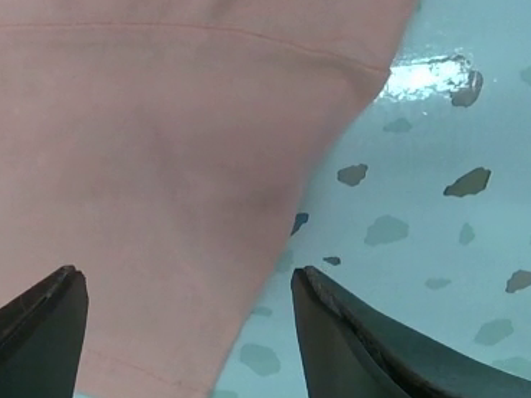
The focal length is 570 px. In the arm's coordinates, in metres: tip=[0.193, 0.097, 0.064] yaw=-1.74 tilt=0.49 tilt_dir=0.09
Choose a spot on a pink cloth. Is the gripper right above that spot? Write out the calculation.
Pink cloth: at (3, 69)
Going straight down, the gripper lands at: (211, 199)
Offset right in the picture ≈ -0.070 m
Offset up in the picture ≈ 0.045 m
Picture right, in the arm's axes = (cos(yaw), sin(yaw)) = (cos(-1.74), sin(-1.74)) = (-0.168, -0.986)
Picture up, in the arm's axes = (-sin(yaw), cos(yaw)) = (0.986, -0.168)
Move = offset right × picture right + offset up × picture up = -0.070 × (-0.168, -0.986) + 0.045 × (0.986, -0.168) = (0.056, 0.061) m
Target = tip + move = (0.193, 0.097) + (0.056, 0.061) = (0.249, 0.158) m
Length of the move = √(0.056² + 0.061²) = 0.083 m
Lined up (within 0.02 m)? 0.083 ≥ 0.02, so no
